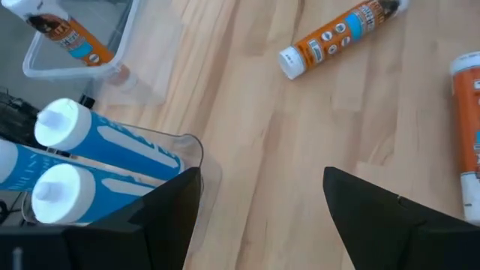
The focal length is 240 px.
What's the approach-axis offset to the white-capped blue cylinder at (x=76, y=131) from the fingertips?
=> 108 millimetres.
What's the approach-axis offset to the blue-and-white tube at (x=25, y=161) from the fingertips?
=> 126 millimetres.
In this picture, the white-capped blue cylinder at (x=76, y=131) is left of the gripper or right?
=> Left.
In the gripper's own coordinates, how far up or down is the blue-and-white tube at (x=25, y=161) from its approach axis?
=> Down by 52 millimetres.
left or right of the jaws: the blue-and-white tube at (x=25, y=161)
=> Left.
